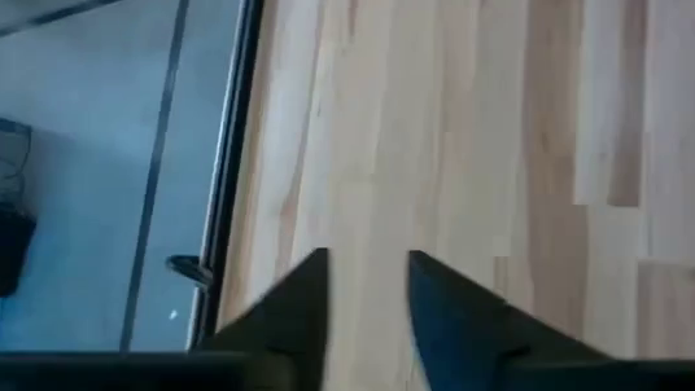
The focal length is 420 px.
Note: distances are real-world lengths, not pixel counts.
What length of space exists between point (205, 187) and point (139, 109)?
0.69m

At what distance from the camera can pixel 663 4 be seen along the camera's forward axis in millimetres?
345

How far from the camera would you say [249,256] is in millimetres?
491

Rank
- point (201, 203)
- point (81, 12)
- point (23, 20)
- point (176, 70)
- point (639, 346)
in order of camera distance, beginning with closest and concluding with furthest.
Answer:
point (639, 346) → point (201, 203) → point (176, 70) → point (81, 12) → point (23, 20)

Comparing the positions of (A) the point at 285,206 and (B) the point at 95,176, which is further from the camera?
(B) the point at 95,176

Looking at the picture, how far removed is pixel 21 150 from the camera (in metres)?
2.63

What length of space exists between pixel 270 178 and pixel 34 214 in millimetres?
2626

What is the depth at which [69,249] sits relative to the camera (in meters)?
2.20

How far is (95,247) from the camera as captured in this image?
6.867ft

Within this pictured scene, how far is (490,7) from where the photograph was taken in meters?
0.41

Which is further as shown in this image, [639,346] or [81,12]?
[81,12]

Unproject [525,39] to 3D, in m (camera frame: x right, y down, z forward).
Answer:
(0.161, -0.142, 0.389)

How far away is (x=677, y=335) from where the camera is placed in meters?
0.30

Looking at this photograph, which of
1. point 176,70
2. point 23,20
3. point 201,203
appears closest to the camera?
point 201,203

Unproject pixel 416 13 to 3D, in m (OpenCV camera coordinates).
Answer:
(0.072, -0.191, 0.446)

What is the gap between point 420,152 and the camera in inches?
16.39

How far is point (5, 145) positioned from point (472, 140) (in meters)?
3.18

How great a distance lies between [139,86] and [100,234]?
2.619 ft

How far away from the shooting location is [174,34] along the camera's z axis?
2081mm

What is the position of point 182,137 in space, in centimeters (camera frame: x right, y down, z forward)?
(-77.3, -26.9, 192.7)

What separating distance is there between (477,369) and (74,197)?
2.68 m

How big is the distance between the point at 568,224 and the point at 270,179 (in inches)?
12.33

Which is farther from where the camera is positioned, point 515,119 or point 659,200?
point 515,119
